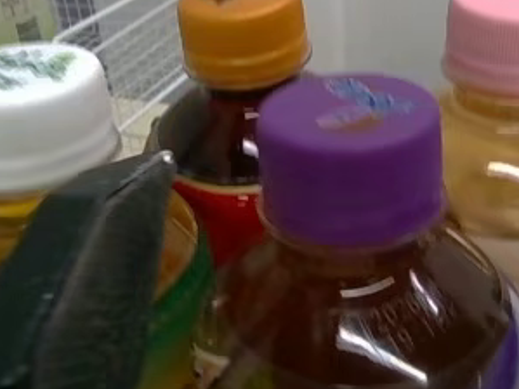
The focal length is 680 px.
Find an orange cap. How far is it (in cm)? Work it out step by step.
Position in the image: (242, 19)
Opposite edges: (183, 38), (305, 21)
Size in pixels = √((305 − 183)² + (38 − 21)²) = 123 px
Actual size ≈ 3.0 cm
Distance from the camera = focal length × actual size / size in pixels = 680 × 3.0 / 123 = 16.6 cm
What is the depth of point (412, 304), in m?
0.112
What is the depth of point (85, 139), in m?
0.116
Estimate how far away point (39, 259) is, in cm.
6.8
